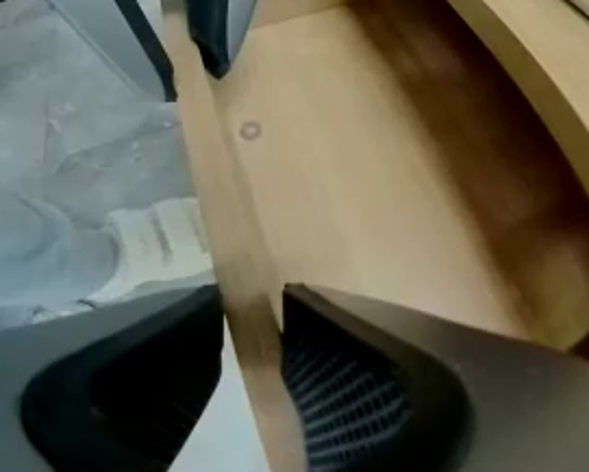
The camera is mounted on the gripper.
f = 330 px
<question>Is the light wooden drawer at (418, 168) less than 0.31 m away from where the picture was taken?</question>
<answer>yes</answer>
